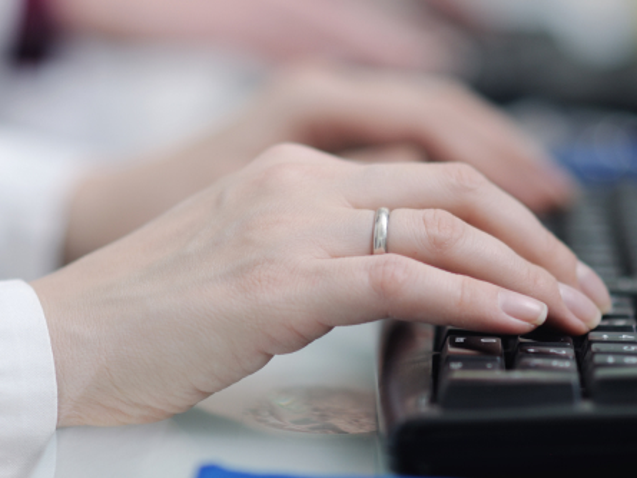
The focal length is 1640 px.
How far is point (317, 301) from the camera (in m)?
0.52
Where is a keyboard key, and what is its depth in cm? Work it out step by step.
Position in the image: (504, 389)
Endpoints: (438, 389), (579, 388)
Size in the image = √((579 − 438)² + (389 − 388)²) = 141 px
True size ≈ 4.2 cm
Depth = focal length × true size ÷ size in the image = 1640 × 4.2 ÷ 141 = 48.9 cm
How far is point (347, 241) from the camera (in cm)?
54.4
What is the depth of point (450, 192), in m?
0.56
